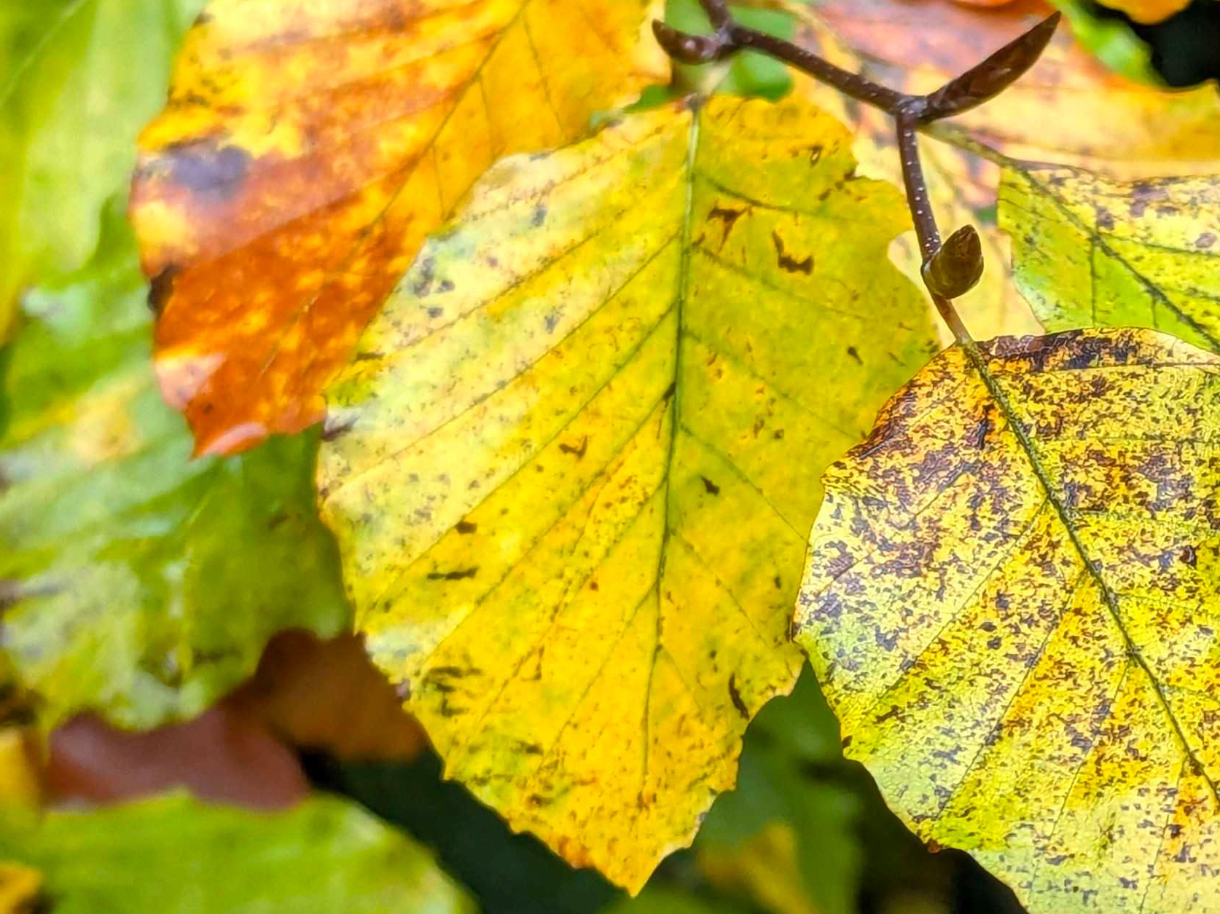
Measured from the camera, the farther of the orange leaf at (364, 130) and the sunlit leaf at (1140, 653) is the orange leaf.
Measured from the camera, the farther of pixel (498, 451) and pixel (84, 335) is pixel (84, 335).
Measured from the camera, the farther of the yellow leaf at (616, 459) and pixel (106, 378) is pixel (106, 378).
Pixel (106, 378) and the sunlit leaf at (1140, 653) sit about 14.3 cm from each other.
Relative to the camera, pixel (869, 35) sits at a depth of 25.7 cm.
